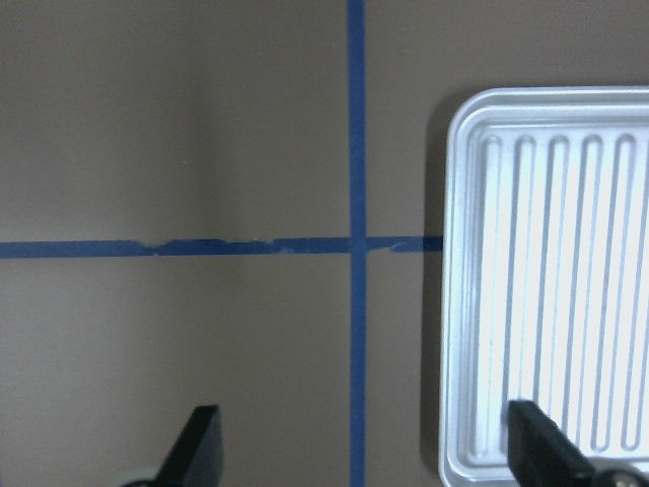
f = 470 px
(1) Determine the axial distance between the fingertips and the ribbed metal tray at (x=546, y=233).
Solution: 133 millimeters
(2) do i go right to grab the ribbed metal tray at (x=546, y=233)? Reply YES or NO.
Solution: YES
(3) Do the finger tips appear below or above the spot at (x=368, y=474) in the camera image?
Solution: above
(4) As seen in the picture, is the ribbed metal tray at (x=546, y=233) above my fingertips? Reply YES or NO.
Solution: YES
